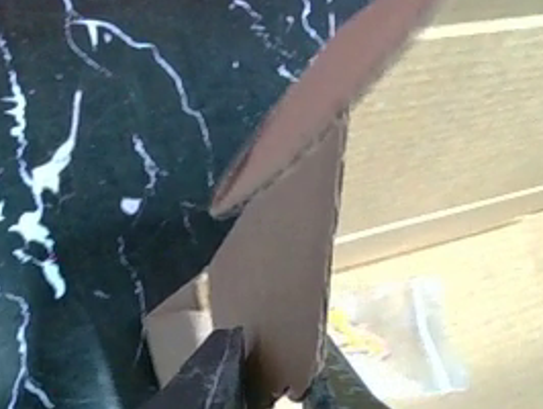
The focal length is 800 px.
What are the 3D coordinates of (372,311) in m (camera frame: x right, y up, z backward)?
(0.034, -0.036, -0.264)

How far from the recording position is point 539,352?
0.288m

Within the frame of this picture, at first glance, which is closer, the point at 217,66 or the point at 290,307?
the point at 290,307

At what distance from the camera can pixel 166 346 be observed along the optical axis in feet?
0.718

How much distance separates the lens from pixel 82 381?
0.228 m

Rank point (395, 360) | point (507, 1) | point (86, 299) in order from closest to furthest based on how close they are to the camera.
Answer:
point (507, 1) < point (86, 299) < point (395, 360)

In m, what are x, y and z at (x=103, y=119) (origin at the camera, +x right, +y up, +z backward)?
(-0.053, 0.026, -0.252)

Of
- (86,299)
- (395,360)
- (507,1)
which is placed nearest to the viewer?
(507,1)

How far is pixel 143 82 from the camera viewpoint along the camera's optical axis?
0.261 meters

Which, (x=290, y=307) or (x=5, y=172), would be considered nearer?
(x=290, y=307)

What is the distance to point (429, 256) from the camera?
27.8 centimetres

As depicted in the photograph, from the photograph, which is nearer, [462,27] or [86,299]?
[462,27]

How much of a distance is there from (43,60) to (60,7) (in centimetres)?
1.9

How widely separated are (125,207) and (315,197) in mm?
140

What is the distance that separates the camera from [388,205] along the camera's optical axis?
207 millimetres

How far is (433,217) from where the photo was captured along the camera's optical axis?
0.238 metres

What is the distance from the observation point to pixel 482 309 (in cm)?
28.3

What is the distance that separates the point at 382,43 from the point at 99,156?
0.499 feet

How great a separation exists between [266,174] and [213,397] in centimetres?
3.8

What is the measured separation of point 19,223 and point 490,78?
0.145 metres

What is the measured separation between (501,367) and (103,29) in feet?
0.587

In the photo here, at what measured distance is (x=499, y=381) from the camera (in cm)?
27.9

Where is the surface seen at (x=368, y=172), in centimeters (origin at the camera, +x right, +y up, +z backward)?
(2.1, 0.7, -17.6)
